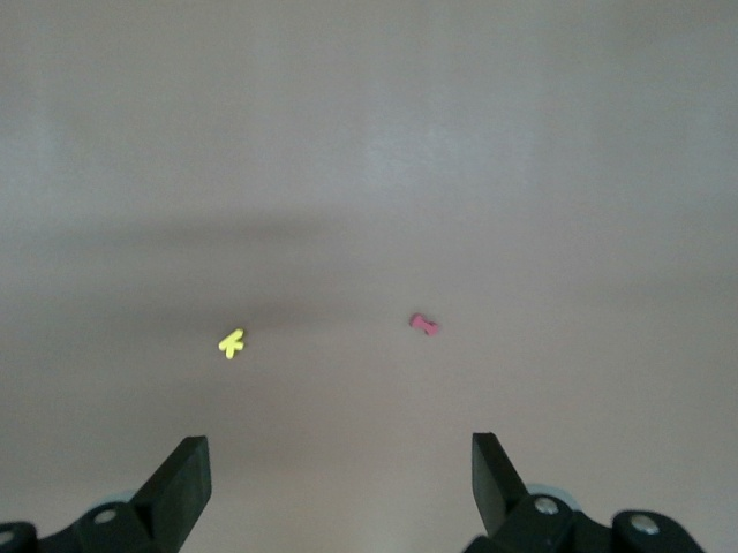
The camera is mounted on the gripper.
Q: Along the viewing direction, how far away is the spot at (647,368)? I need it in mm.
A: ~567 millimetres
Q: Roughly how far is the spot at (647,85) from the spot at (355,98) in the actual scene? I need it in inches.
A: ~12.9 inches
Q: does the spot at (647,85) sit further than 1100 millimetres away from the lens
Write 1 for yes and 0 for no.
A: 0
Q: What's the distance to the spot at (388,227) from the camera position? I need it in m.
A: ~0.516 metres
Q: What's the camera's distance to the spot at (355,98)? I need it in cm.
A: ~48.3 centimetres
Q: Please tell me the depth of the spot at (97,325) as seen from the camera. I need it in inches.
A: ~20.4 inches
